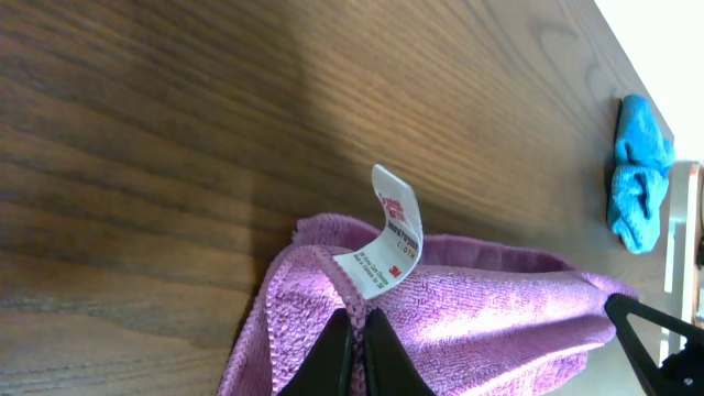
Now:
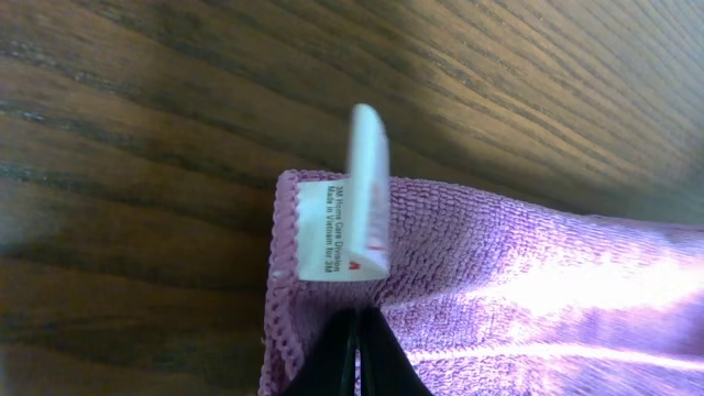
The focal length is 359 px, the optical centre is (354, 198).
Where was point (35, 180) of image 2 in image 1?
[100, 221]
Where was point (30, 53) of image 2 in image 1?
[103, 153]
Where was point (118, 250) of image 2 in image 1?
[142, 260]
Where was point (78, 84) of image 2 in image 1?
[126, 167]
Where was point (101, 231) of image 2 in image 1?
[133, 249]
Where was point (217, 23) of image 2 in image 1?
[201, 129]
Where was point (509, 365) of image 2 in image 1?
hidden
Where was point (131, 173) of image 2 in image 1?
[151, 215]
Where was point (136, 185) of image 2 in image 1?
[154, 222]
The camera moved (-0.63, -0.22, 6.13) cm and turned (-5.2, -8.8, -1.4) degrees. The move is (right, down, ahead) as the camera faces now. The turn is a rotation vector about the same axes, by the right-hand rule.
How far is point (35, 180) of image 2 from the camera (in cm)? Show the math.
In image 1: (100, 221)
Lens distortion: small
Corrected for the turn = (100, 221) rotated by (5.2, 8.8, 1.4) degrees = (175, 183)
Parallax in x = 175 - 35 = 140 px
Pixels from centre = 175 - 354 = -179 px
Depth = (focal length × move right - pixels from centre × move ahead) / parallax = (359 × (-0.63) - (-179) × 6.13) / 140 = (-226.17 - (-1097.27)) / 140 = 871.1 / 140 = 6.2 cm
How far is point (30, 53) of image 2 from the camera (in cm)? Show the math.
In image 1: (103, 153)
Lens distortion: small
Corrected for the turn = (103, 153) rotated by (5.2, 8.8, 1.4) degrees = (176, 120)
Parallax in x = 176 - 30 = 146 px
Pixels from centre = 176 - 354 = -178 px
Depth = (focal length × move right - pixels from centre × move ahead) / parallax = (359 × (-0.63) - (-178) × 6.13) / 146 = (-226.17 - (-1091.14)) / 146 = 864.97 / 146 = 5.9 cm
